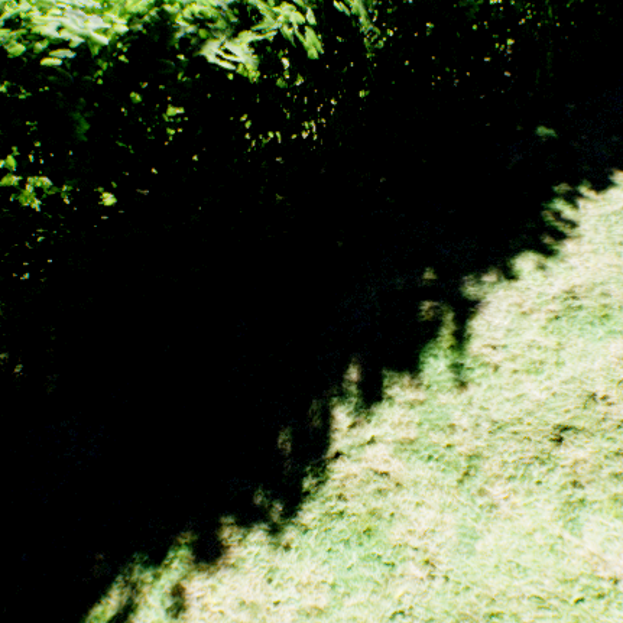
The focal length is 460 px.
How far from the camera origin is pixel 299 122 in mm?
4053

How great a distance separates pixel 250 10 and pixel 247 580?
394 centimetres

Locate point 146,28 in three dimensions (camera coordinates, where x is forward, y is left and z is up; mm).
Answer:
(3083, 1121, 1953)

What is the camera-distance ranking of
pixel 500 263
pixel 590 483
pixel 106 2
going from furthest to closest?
pixel 500 263 > pixel 590 483 > pixel 106 2

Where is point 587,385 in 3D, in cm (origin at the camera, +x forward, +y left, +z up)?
(345, -210, -55)

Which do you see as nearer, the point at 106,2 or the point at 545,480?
the point at 106,2

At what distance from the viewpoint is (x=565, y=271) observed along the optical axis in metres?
4.12

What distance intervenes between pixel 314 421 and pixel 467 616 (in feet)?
4.94

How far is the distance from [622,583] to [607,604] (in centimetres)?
17

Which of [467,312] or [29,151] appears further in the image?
[467,312]

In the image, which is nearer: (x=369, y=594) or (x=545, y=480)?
(x=369, y=594)

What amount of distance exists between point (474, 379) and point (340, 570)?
1666mm

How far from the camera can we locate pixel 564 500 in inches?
122

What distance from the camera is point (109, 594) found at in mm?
2984

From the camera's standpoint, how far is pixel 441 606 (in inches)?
111

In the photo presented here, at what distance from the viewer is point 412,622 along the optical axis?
277cm

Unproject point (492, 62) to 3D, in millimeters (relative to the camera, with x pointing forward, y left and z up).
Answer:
(5133, -2152, 2953)

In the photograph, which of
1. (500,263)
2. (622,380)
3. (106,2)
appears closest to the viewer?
(106,2)

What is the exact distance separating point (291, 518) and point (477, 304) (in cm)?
225

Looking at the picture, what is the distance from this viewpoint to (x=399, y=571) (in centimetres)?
295

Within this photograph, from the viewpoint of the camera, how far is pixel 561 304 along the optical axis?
387 cm

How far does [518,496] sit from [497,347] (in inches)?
43.9

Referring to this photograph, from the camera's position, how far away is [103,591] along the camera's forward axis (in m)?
3.00
